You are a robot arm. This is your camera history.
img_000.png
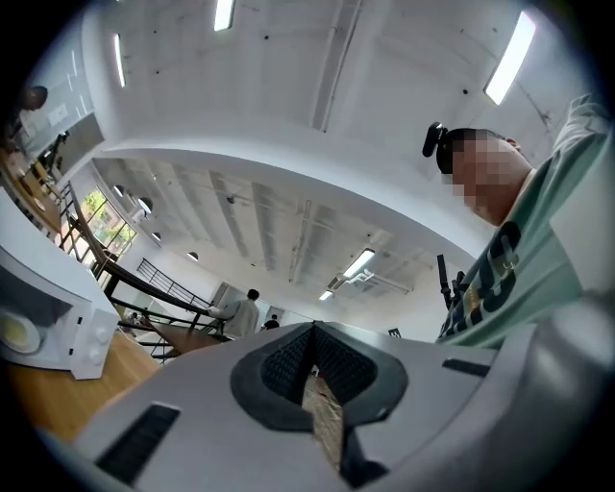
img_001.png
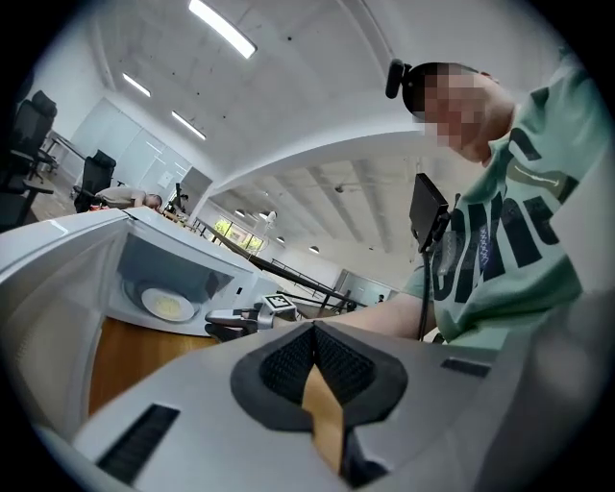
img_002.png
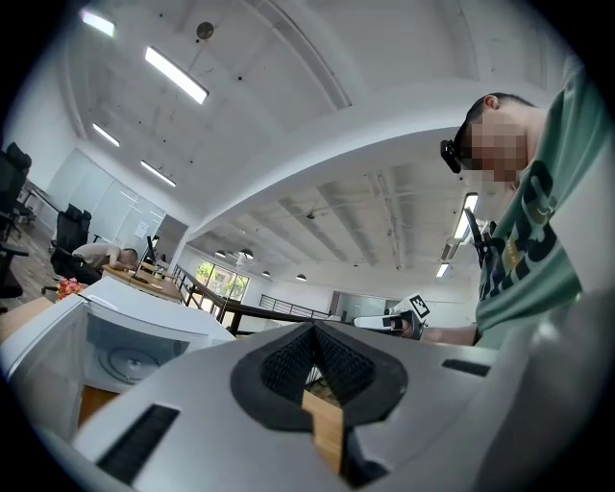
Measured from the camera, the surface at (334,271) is 7.13 m away.
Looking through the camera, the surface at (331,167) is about 1.02 m away.
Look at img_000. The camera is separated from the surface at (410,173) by 1.47 m.
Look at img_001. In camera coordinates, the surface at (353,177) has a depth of 3.28 m.
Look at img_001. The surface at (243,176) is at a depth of 2.50 m.
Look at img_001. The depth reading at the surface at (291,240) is 8.19 m.
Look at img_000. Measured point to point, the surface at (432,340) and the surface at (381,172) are 2.90 m apart.
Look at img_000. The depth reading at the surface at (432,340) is 1.88 m.
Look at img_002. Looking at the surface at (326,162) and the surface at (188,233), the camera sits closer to the surface at (326,162).
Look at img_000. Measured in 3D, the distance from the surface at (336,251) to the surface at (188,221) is 6.29 m.
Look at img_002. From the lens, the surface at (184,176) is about 3.54 m away.
